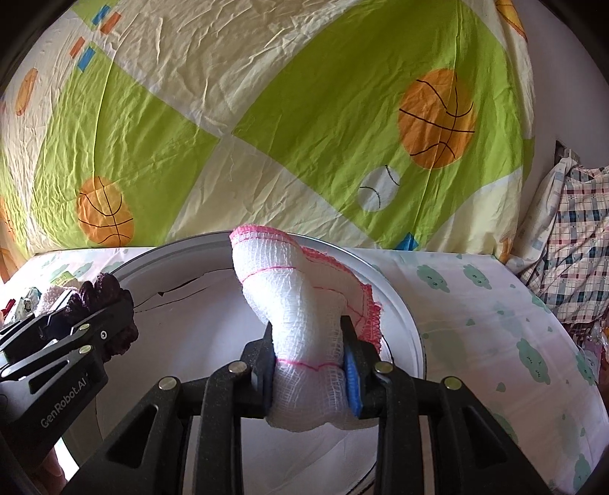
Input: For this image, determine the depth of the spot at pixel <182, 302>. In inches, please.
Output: 9 inches or so.
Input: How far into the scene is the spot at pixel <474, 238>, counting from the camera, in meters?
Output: 0.34 meters or so.
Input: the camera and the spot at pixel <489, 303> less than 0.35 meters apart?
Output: Yes.
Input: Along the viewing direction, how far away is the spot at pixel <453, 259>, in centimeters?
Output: Approximately 34 centimeters.
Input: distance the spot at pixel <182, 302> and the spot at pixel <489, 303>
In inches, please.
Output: approx 15 inches
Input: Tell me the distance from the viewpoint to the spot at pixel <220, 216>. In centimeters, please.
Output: The depth is 33 centimeters.
